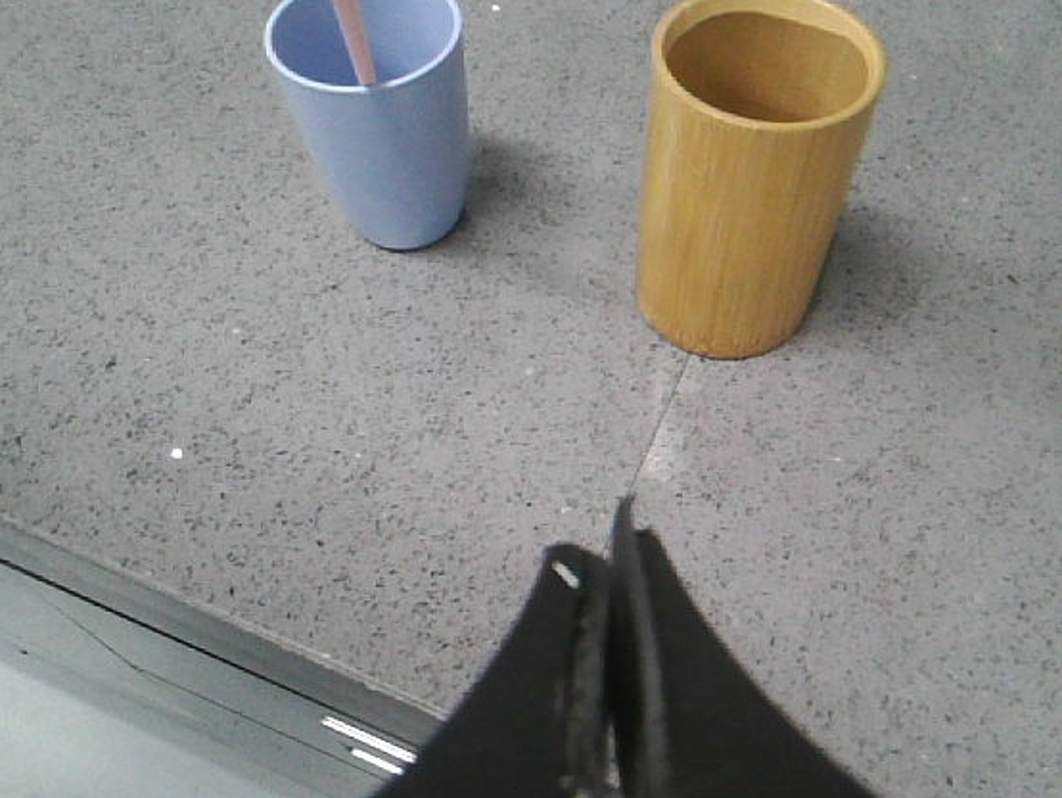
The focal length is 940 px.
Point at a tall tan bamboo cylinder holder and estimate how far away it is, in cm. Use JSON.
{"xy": [767, 79], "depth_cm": 37.9}
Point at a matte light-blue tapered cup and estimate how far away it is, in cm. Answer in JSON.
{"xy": [388, 144], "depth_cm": 38.2}
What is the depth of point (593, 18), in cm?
56.1
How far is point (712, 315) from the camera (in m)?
0.391
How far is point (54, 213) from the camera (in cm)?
46.7
